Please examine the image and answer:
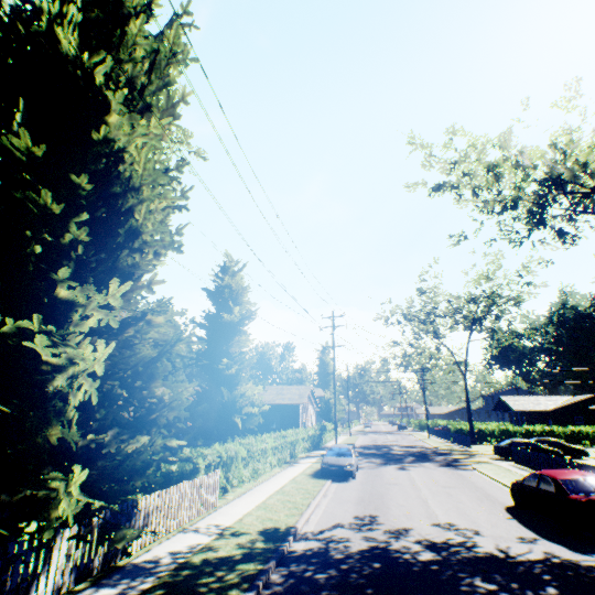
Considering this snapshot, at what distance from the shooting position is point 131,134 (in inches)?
321

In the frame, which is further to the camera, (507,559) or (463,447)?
(463,447)

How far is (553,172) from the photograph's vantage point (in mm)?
17941

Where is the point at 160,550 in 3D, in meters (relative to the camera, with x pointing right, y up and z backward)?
(-3.48, -6.40, -8.48)

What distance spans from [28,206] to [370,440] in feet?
169

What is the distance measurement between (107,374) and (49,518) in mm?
2324

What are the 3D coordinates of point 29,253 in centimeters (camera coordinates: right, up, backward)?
(-465, 74, -594)

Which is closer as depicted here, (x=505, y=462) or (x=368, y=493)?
(x=368, y=493)

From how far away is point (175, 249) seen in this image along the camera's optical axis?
8.13m

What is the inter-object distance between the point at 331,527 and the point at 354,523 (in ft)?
2.91

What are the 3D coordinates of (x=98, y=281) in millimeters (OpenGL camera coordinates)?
(-4437, 334, -7673)

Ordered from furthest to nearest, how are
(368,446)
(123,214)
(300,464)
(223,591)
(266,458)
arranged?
(368,446)
(300,464)
(266,458)
(123,214)
(223,591)

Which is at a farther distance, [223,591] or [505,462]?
[505,462]

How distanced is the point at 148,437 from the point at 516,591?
8.09 meters

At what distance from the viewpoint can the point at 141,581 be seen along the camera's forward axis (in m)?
6.88

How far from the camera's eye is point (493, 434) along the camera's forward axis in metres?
46.4

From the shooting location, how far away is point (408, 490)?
16603mm

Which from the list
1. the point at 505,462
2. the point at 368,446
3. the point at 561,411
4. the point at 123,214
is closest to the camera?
the point at 123,214

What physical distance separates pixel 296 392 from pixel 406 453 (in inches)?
498

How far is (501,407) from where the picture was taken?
2346 inches

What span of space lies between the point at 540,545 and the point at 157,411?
433 inches

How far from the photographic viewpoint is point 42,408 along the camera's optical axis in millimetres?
5228

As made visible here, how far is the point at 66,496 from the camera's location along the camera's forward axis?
488 centimetres
